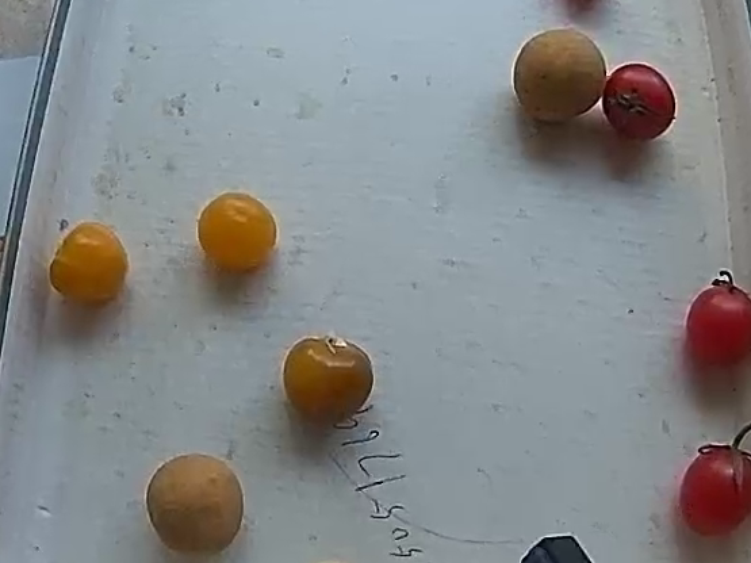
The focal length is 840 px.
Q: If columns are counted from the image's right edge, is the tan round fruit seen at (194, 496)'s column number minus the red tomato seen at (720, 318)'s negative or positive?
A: Positive
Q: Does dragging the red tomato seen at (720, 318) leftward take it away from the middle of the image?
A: No
